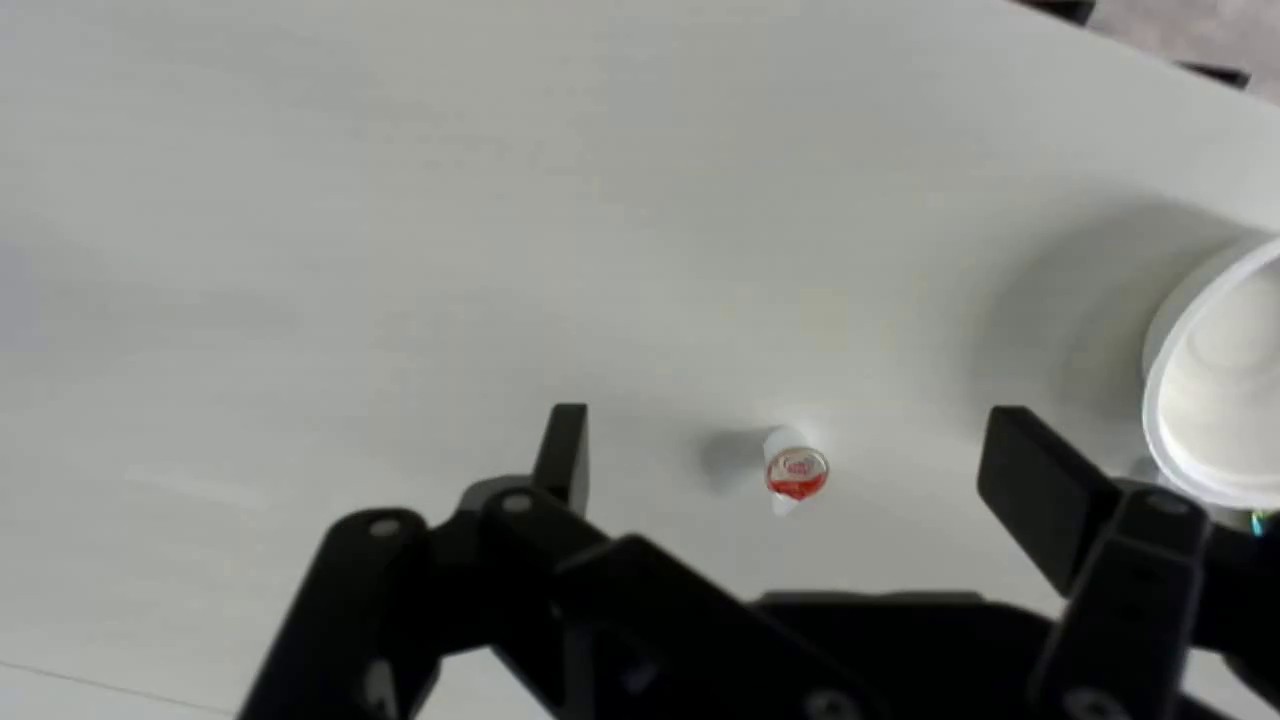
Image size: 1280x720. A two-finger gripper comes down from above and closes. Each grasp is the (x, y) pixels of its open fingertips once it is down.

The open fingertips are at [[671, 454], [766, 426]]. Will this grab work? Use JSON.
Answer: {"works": false, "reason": "finger_hits_object"}

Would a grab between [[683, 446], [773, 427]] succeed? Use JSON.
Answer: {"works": false, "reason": "finger_hits_object"}

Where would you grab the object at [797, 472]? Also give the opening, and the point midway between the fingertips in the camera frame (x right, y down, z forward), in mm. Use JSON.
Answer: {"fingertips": [[744, 469], [841, 448]], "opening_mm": 55, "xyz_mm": [83, 54, 411]}

